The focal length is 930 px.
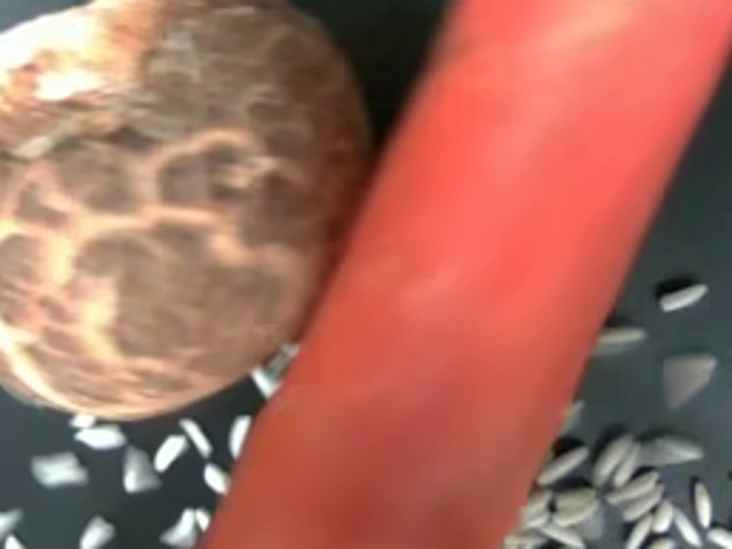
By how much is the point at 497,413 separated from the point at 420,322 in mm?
12

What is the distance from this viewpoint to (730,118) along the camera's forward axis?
104 mm

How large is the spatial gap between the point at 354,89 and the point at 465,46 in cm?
1.1

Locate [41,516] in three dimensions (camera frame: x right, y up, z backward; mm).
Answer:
(-46, -34, -125)

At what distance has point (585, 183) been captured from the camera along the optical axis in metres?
0.086

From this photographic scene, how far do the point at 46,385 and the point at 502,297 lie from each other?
0.044 meters

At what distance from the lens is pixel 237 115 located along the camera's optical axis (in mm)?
81

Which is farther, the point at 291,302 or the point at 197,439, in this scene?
the point at 197,439

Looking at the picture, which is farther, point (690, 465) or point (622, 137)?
point (690, 465)

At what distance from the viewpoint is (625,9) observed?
8.6 cm

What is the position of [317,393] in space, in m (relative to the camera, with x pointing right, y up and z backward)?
(-0.005, -0.012, -0.092)

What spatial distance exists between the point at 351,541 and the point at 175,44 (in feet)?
0.167

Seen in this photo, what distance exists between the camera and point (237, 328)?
3.38 inches

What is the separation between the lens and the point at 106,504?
12.4cm

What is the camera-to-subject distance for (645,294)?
0.367 feet

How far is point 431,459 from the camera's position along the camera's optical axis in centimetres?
9.1

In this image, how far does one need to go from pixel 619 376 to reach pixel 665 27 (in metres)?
0.046

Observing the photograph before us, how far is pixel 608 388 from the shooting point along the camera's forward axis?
0.117 m

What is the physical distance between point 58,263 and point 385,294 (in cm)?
3.0

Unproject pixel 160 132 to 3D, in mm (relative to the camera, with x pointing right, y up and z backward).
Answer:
(-18, 12, -80)

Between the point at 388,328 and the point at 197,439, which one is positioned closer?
the point at 388,328
